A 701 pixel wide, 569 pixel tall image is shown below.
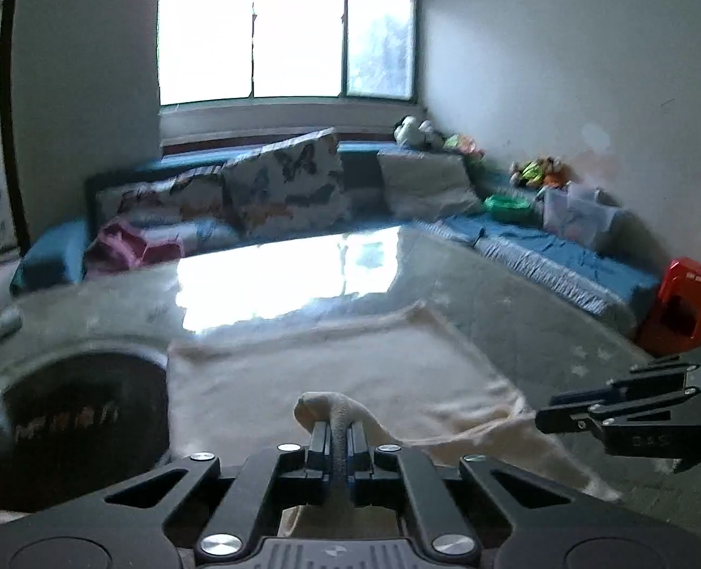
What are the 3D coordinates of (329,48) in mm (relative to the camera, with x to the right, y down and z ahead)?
(-140, -1810, 2660)

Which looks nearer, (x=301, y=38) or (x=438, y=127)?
(x=301, y=38)

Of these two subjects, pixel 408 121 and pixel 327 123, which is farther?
pixel 327 123

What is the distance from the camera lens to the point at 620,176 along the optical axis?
174.3 cm

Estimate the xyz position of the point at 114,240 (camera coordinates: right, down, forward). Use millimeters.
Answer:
(-915, -200, 1365)

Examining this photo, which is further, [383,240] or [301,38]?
[301,38]

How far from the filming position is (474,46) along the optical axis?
7.933 feet

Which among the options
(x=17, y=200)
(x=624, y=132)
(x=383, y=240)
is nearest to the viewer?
(x=383, y=240)

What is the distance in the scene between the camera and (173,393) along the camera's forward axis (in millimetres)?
306

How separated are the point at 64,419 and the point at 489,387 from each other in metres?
0.386

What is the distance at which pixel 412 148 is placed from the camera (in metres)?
2.401

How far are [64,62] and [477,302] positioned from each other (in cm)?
209.8

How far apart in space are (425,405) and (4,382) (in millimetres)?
442

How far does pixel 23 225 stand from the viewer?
1.518 m

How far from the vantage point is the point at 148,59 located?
5.147ft

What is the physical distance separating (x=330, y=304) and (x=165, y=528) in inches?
16.50

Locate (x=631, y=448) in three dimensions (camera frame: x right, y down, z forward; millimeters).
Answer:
(146, 78, 155)

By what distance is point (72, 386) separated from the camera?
31.6 centimetres

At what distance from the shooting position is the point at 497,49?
225.9 cm

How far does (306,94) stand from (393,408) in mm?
2897

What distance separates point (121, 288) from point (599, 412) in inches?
23.00

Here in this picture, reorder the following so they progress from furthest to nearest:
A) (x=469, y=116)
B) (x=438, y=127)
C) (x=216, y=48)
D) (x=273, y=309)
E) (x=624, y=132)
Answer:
(x=438, y=127) > (x=469, y=116) > (x=216, y=48) > (x=624, y=132) > (x=273, y=309)

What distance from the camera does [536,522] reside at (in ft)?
0.194
